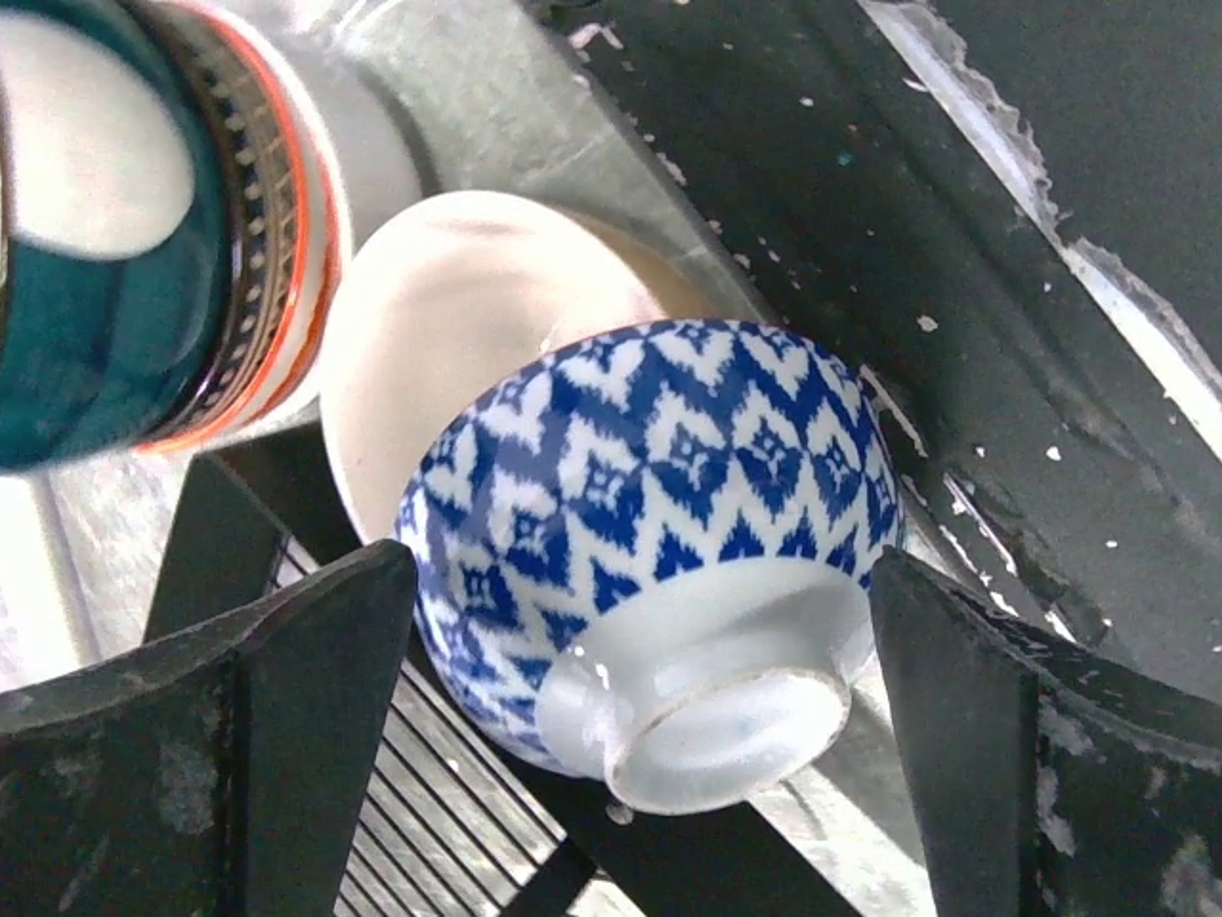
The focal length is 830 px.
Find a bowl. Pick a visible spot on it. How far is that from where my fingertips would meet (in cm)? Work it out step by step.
Where the fingertips would meet: at (637, 560), depth ≈ 14.9 cm
Bowl: at (648, 511), depth ≈ 13.8 cm
Forward = object depth − fingertip depth = 13.8 − 14.9 = -1.1 cm
Right of the fingertips ≈ 0.2 cm
Down from the fingertips ≈ -1.0 cm
Total distance = √(forward² + right² + down²) = √((-1.1)² + 0.2² + (-1.0)²) = 1.5 cm
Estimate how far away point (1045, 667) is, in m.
0.09
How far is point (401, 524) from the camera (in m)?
0.17
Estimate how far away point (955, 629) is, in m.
0.10
